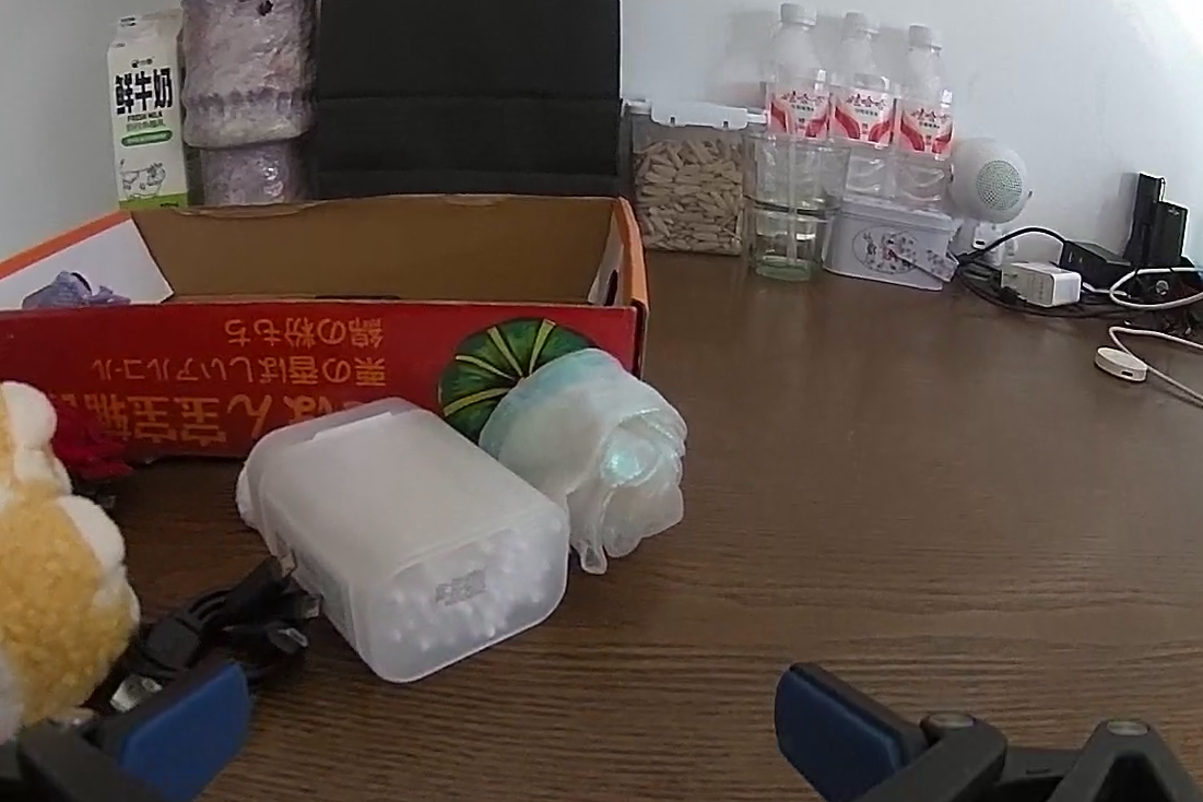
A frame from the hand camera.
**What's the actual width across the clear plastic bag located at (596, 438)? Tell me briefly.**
About 61mm.

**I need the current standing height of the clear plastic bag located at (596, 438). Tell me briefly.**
Its top is 61mm up.

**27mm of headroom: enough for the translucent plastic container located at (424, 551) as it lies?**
no

